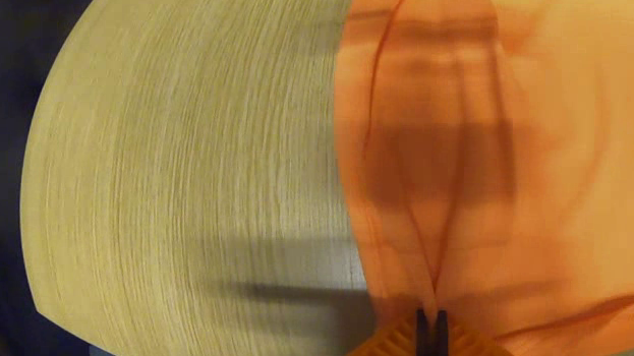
How far are the orange polo shirt @ 555,115 and the round wooden table @ 187,115 from each other? -> roughly 20.5cm
distance from camera to point 347,159? -> roughly 15.4cm
Give me the direct distance from point 180,153 to point 496,8. -> roughly 20.6cm
The round wooden table @ 187,115 — depth? -> roughly 18.2cm
How much distance separates the camera from the orange polo shirt @ 555,115? -> roughly 13.1cm
Which object lies further away from the lens, point 180,153 or point 448,39? -> point 180,153
How much distance separates the camera from point 366,56? -> roughly 16.0cm
From this vantage point, how far off is point 331,285? -> roughly 14.8cm
